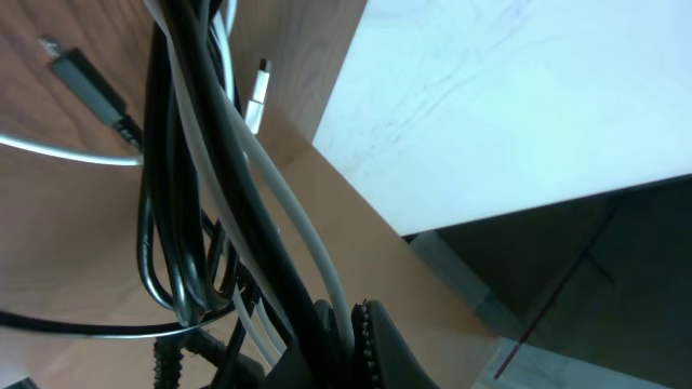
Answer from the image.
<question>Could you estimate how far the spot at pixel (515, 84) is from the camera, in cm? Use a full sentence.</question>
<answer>The estimated depth of the spot at pixel (515, 84) from the camera is 37.3 centimetres.</answer>
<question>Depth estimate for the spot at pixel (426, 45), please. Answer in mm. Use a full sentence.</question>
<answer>The z-distance from the camera to the spot at pixel (426, 45) is 425 millimetres.</answer>
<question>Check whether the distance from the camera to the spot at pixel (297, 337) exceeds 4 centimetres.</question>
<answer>yep</answer>
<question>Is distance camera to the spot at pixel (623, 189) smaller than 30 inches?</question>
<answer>yep</answer>
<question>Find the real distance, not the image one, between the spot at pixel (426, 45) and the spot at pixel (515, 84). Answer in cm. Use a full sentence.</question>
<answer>The distance of the spot at pixel (426, 45) from the spot at pixel (515, 84) is about 11.7 centimetres.</answer>
